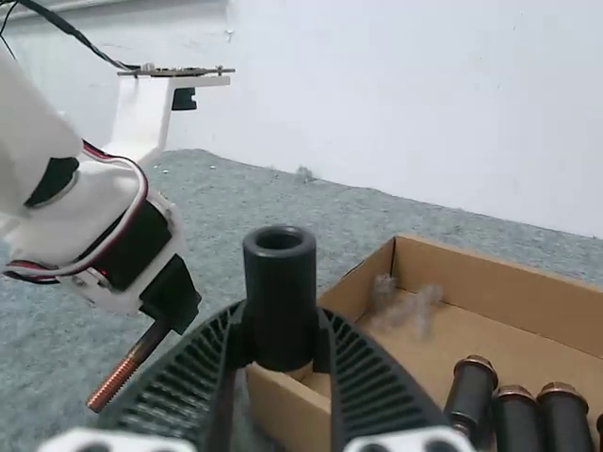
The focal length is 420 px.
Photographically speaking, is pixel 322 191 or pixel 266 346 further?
pixel 322 191

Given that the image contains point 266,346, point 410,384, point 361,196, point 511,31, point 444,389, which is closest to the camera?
point 410,384

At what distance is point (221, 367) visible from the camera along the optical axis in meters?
0.093

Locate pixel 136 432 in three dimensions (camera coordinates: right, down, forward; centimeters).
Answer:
(-3.0, 3.6, 7.4)

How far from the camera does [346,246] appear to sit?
0.396 m

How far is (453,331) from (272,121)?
412 mm

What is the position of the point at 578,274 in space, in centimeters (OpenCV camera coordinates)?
(21.9, 3.9, 34.8)

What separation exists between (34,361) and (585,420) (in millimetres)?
281

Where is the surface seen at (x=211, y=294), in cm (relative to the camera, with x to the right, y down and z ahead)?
(-7.5, 5.1, 32.3)

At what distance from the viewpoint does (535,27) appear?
36.8 centimetres

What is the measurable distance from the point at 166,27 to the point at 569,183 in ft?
1.977

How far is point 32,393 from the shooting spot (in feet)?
0.727

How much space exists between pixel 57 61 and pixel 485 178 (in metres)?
0.924

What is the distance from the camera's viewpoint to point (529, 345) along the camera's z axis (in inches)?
10.05

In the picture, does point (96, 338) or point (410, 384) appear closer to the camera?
point (410, 384)

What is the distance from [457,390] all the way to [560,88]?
29.9 centimetres

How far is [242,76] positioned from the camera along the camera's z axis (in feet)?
1.956

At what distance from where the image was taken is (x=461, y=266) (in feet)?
0.928

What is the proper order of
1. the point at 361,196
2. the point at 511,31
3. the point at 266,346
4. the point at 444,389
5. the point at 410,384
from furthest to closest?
the point at 361,196 → the point at 511,31 → the point at 444,389 → the point at 266,346 → the point at 410,384

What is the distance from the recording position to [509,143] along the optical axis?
1.362 ft

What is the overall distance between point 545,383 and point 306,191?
1.134 feet

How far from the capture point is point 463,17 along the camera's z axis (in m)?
0.401

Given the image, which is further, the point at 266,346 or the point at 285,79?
the point at 285,79
